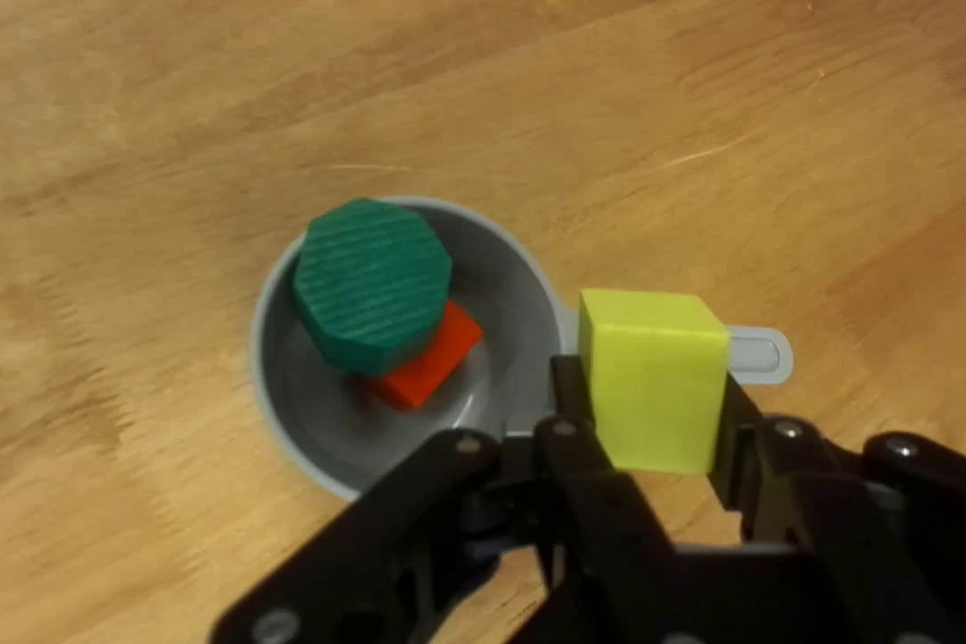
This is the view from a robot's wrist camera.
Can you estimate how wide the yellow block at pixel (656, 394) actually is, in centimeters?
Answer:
3.0 centimeters.
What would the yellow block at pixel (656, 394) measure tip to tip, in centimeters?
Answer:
4.4 centimeters.
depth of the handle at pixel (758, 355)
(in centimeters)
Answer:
21.6 centimeters.
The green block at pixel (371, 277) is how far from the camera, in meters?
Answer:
0.162 meters.
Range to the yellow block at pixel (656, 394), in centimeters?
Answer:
14.6 centimeters.
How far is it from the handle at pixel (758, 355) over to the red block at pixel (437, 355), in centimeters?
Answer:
10.5 centimeters.
